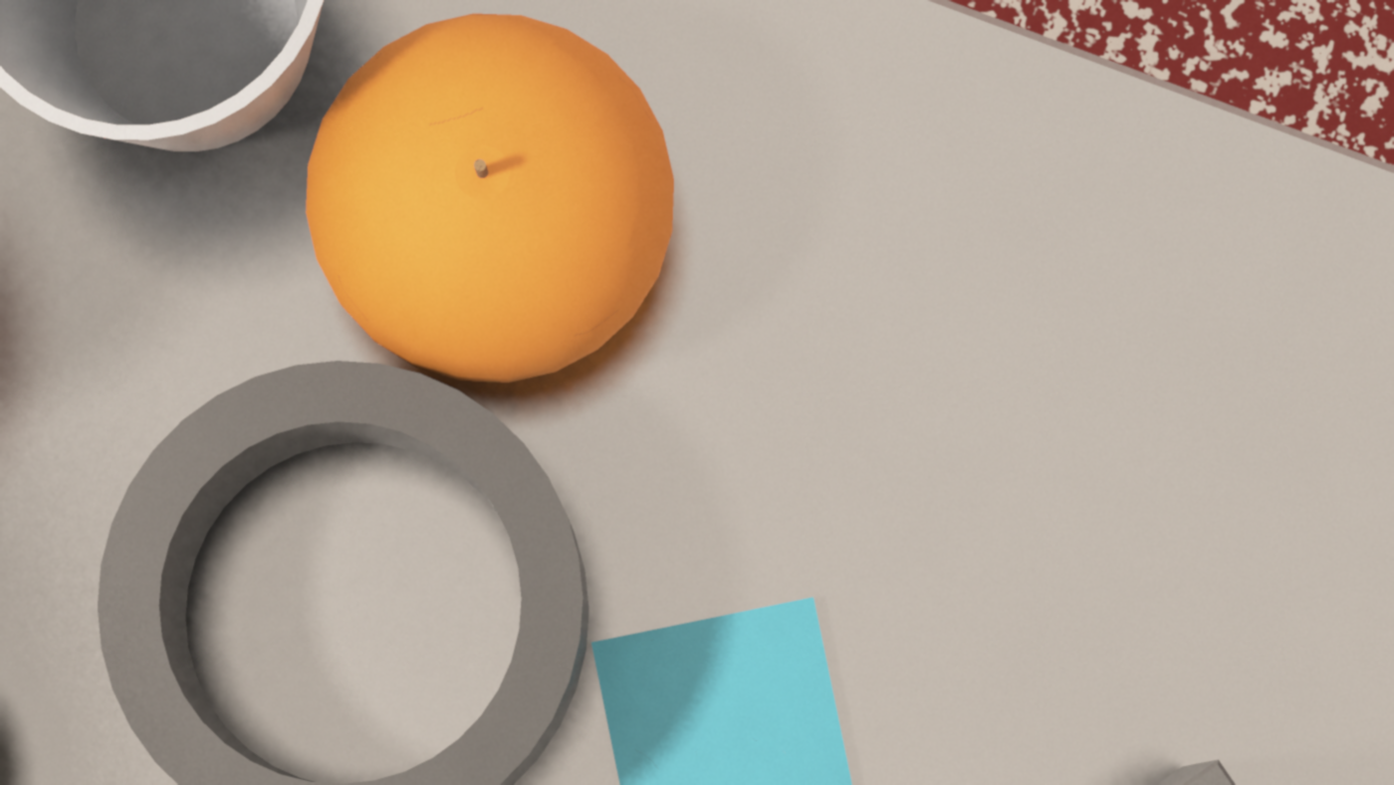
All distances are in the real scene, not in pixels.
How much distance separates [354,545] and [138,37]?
123 mm

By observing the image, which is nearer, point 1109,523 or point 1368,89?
point 1109,523

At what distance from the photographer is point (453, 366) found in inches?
37.64

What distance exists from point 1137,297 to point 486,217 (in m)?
0.16

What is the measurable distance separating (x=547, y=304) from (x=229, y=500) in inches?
3.97

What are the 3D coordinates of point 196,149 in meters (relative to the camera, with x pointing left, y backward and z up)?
(0.110, -0.999, 0.054)

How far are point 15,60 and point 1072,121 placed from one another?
0.773 feet

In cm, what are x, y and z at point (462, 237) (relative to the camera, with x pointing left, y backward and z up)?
(4.8, -93.4, 3.2)

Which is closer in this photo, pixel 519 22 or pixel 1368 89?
pixel 519 22

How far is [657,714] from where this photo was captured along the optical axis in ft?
3.25

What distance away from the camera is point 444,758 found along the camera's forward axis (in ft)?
3.10

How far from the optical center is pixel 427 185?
3.066 ft

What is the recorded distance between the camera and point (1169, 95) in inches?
39.69

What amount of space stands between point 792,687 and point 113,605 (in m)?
0.15

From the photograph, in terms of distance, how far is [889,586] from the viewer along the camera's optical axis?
997 mm

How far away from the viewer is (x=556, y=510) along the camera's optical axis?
3.120 ft

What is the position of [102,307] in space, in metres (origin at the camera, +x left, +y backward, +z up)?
(0.132, -1.004, 0.019)

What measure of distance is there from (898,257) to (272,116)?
0.14m

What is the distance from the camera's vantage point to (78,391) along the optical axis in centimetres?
100.2

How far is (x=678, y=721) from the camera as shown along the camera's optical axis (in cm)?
99.1

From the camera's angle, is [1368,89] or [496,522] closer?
[496,522]
